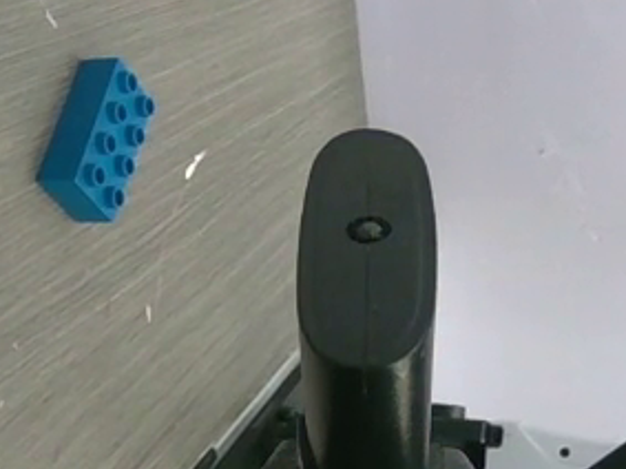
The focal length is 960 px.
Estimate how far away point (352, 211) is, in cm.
10.4
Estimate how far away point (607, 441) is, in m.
0.864
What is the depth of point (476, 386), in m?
0.878
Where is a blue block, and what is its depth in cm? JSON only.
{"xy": [89, 158], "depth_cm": 39.0}
